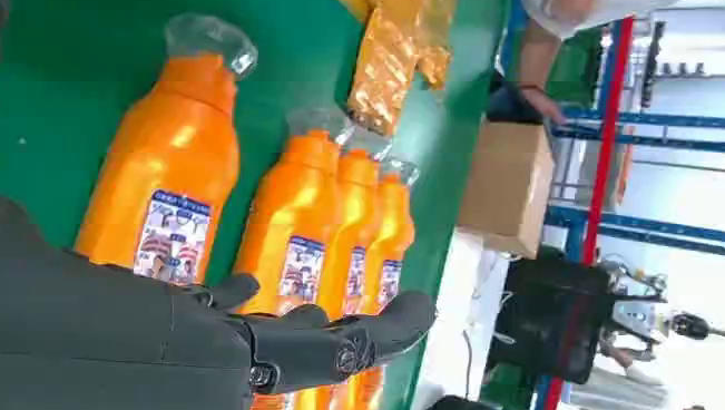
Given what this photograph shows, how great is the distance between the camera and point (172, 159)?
0.868 feet

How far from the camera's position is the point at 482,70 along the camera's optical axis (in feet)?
2.871

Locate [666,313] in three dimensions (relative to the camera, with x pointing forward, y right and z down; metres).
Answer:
(3.560, 2.118, 0.758)

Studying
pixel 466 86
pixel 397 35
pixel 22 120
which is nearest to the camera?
pixel 22 120

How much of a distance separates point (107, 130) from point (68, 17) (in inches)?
2.65

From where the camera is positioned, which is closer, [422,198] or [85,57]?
[85,57]

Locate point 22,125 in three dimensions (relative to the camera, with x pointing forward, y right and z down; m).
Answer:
(0.239, -0.180, -0.042)

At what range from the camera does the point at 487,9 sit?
84.4 centimetres

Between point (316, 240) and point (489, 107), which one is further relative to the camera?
point (489, 107)

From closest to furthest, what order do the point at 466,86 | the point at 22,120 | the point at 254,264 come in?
1. the point at 22,120
2. the point at 254,264
3. the point at 466,86

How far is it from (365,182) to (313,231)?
9.9 centimetres

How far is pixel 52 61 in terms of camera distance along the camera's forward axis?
0.810 ft

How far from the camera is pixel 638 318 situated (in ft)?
11.899

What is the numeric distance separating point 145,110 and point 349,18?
0.298 metres

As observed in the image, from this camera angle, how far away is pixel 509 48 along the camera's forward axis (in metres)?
0.955

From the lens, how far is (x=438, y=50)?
2.224 ft

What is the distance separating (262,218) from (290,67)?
144 millimetres

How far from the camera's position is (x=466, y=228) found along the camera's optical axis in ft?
2.910

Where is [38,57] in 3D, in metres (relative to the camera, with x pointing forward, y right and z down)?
(0.241, -0.174, -0.079)

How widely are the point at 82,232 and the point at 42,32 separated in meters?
0.112

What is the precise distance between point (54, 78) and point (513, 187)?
29.48 inches

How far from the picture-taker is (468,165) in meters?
0.895

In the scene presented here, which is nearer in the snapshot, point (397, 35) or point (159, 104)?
point (159, 104)
